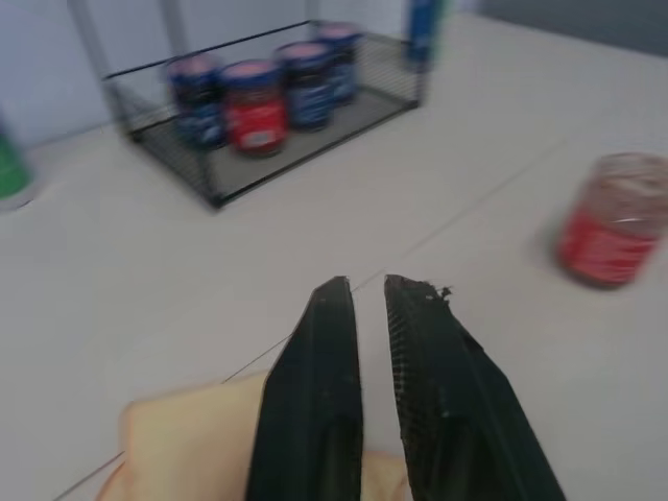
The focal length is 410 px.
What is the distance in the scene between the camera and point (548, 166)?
0.40 metres

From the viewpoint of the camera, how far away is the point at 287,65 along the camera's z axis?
0.40 m

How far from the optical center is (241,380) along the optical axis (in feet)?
0.76

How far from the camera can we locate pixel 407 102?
496 millimetres

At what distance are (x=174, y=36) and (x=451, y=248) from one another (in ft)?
1.32

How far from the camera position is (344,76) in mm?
464

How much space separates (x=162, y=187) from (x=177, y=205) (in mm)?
34

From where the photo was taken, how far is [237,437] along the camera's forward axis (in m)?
0.20

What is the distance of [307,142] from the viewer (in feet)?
1.41

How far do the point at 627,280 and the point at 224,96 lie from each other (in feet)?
1.19

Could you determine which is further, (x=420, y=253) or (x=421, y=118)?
(x=421, y=118)

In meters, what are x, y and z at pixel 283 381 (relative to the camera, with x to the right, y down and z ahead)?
(-0.008, 0.020, 0.067)

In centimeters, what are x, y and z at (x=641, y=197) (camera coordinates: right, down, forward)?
(18.5, -3.5, 24.7)

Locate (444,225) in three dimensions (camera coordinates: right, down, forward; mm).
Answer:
(88, -23, 335)

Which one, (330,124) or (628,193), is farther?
(330,124)

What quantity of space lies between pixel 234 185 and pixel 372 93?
0.795ft

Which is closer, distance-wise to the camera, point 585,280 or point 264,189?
point 585,280

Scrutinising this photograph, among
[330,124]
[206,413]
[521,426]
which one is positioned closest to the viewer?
[521,426]

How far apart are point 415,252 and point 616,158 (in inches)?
5.84

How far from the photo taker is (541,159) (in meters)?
0.41

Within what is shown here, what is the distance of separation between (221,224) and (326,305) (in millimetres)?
272

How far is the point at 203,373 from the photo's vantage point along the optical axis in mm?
238

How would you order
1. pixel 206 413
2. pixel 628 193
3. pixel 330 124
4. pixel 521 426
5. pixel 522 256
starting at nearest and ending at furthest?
pixel 521 426 < pixel 206 413 < pixel 628 193 < pixel 522 256 < pixel 330 124
